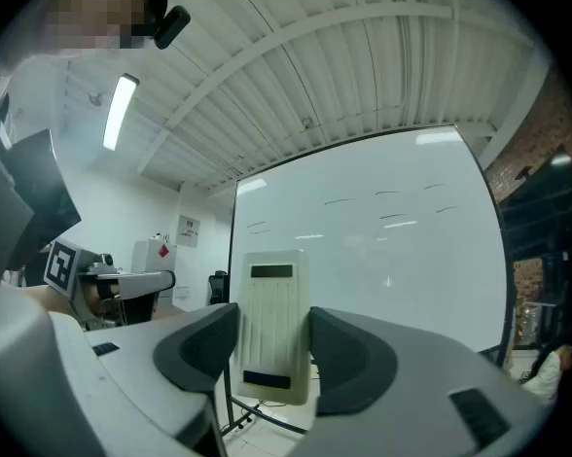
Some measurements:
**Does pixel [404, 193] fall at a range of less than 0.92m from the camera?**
yes

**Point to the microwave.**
I don't see any microwave in this image.

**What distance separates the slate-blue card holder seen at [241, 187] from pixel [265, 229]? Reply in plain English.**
I can't spot any slate-blue card holder.

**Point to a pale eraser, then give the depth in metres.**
[272, 307], 0.092m

